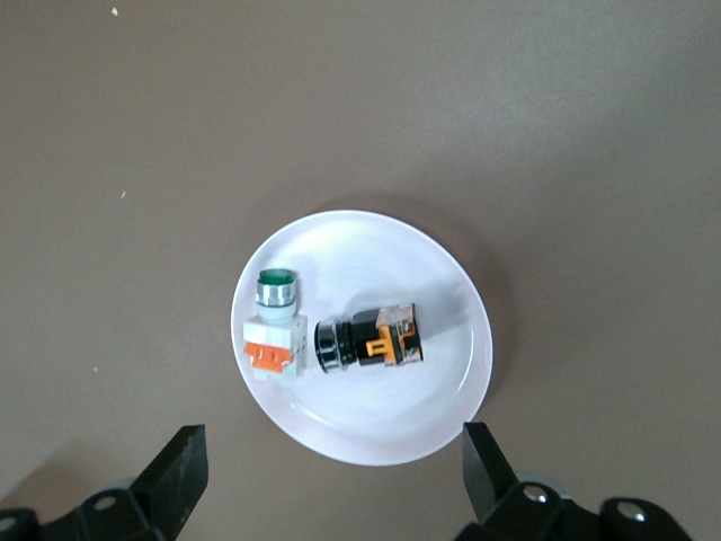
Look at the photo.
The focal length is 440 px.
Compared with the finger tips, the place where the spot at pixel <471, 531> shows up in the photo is lower.
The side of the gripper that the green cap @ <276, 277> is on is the left.
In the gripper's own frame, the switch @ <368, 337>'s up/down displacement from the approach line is 0.6 cm up.
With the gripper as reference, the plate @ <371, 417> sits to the right.
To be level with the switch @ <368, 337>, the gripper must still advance 11.0 cm.
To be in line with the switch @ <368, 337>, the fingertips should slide 1.5 cm right.
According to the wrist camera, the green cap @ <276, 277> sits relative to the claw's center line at 4.0 cm up.
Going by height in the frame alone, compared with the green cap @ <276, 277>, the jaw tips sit lower.
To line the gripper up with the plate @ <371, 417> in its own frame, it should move 1.8 cm right and 6.8 cm down.
